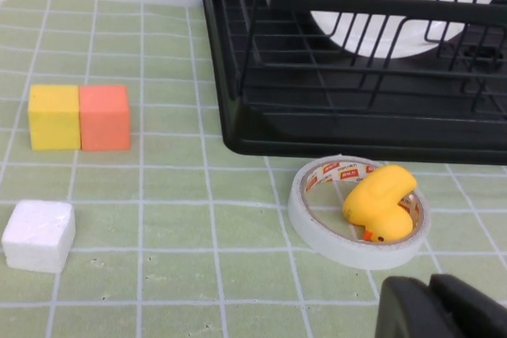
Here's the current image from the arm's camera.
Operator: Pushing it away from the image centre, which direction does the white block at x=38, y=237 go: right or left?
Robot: Left.
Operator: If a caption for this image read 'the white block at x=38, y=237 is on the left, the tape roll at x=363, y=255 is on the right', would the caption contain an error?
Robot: No.
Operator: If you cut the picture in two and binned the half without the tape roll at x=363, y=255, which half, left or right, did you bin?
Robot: Left.
